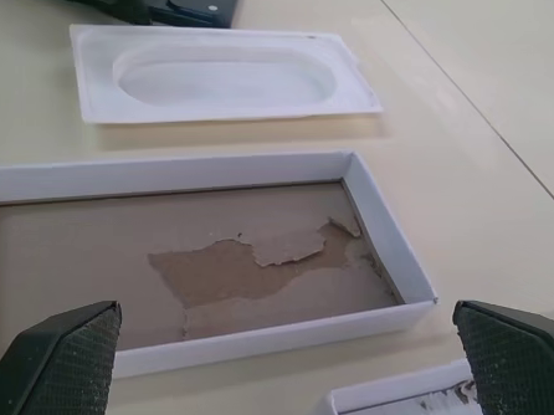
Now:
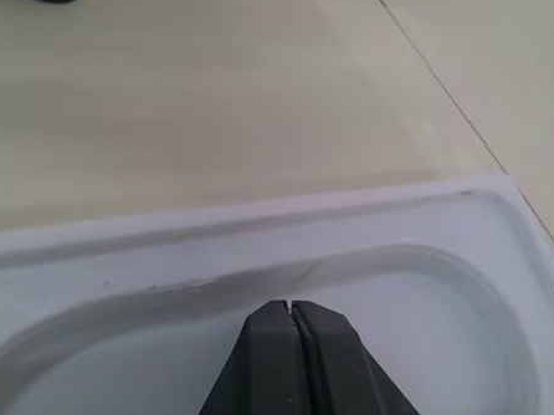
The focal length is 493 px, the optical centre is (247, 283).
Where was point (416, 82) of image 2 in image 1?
[412, 62]
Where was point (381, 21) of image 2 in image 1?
[391, 30]
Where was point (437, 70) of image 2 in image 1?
[429, 54]
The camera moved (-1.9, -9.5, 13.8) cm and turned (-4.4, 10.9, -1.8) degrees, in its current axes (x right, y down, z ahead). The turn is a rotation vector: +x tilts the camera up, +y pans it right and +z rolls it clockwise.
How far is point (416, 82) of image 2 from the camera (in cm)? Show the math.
Match in image 1: (412, 62)
Lens distortion: small
Corrected for the turn = (412, 62) rotated by (4.4, -10.9, 1.8) degrees = (324, 30)
Shift in x = 324 − 416 = -92 px
Pixels from centre = 324 − 247 = 77 px
Depth = (focal length × move right − pixels from centre × move ahead) / shift = (493 × (-1.9) − 77 × 13.8) / (-92) = (-936.7 − 1062.6) / (-92) = -1999.3 / (-92) = 21.7 cm
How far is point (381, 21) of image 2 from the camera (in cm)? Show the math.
Match in image 1: (391, 30)
Lens distortion: small
Corrected for the turn = (391, 30) rotated by (4.4, -10.9, 1.8) degrees = (306, -6)
Shift in x = 306 − 381 = -75 px
Pixels from centre = 306 − 247 = 59 px
Depth = (focal length × move right − pixels from centre × move ahead) / shift = (493 × (-1.9) − 59 × 13.8) / (-75) = (-936.7 − 814.2) / (-75) = -1750.9 / (-75) = 23.3 cm
